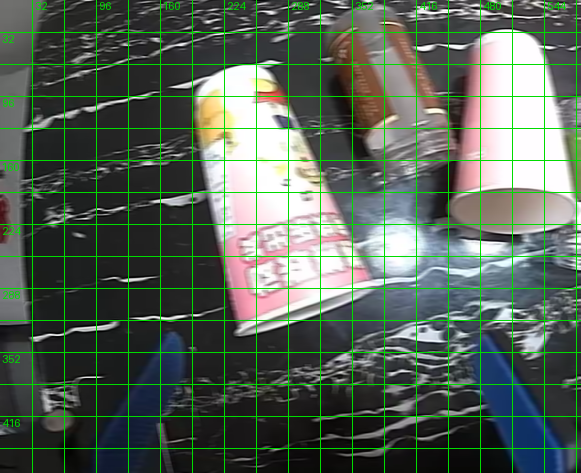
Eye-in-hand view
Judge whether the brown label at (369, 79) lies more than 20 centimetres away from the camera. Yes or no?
yes

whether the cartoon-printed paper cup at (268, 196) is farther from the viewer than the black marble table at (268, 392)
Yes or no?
no

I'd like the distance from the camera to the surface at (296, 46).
around 33.4 centimetres

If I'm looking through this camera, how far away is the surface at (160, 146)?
around 32.9 centimetres

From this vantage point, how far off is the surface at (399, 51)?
around 26.4 centimetres

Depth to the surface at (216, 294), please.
around 30.8 centimetres

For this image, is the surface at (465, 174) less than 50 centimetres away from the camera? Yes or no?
yes

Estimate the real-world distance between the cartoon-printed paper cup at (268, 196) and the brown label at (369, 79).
around 10.7 centimetres

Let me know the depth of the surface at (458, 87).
around 31.8 centimetres

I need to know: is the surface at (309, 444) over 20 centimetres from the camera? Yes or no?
yes

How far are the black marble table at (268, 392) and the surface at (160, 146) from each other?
around 20.5 centimetres

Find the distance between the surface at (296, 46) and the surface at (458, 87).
around 13.9 centimetres

